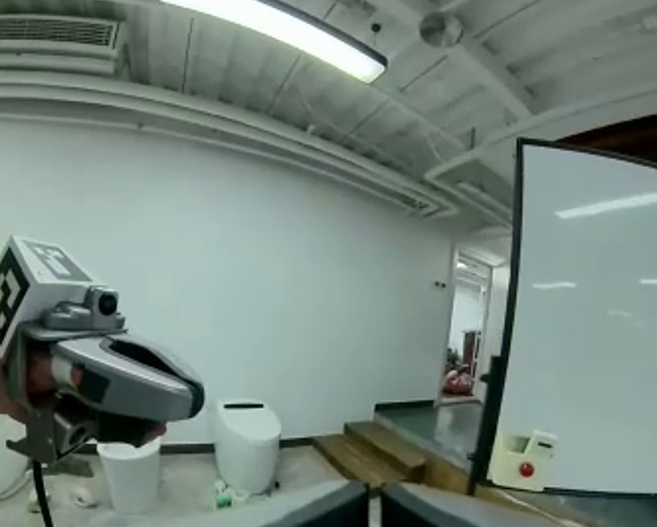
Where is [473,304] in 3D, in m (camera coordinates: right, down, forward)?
(2.268, 0.573, 4.291)

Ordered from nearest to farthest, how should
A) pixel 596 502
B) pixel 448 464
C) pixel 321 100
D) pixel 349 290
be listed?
pixel 596 502 → pixel 448 464 → pixel 321 100 → pixel 349 290

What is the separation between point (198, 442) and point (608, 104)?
3.775 metres

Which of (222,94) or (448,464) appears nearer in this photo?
(448,464)

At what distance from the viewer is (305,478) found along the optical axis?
1.908m

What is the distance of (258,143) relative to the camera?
256.9 cm

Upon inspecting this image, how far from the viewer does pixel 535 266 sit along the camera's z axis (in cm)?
61.2

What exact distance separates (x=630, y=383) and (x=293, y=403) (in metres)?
2.543

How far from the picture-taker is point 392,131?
261.0 centimetres

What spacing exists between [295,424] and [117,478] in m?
1.613

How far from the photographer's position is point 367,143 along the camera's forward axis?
2.806 m

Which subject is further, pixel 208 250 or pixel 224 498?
pixel 208 250

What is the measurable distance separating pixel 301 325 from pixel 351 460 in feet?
4.112

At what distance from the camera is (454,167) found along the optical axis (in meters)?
2.445

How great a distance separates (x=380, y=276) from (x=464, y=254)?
1.390 m

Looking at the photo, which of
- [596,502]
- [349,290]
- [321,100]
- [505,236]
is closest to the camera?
[596,502]

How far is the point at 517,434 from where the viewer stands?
0.526 m

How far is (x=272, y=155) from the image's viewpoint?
2557mm

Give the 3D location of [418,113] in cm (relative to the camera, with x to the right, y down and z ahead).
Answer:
(60.3, -108.5, 203.8)

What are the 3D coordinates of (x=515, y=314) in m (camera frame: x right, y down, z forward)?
(0.433, 0.103, 0.604)

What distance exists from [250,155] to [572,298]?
104.05 inches

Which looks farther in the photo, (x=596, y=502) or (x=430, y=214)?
(x=430, y=214)

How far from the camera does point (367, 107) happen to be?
2377 millimetres
